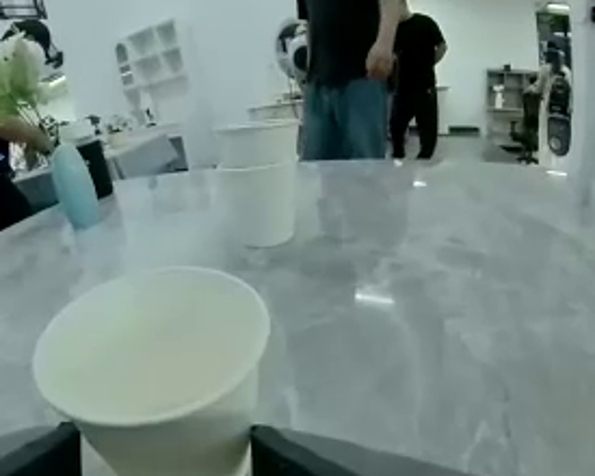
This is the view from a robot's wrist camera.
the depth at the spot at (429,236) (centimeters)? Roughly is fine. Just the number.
31
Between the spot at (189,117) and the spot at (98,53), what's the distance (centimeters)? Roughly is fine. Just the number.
153
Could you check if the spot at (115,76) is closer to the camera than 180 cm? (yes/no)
No.
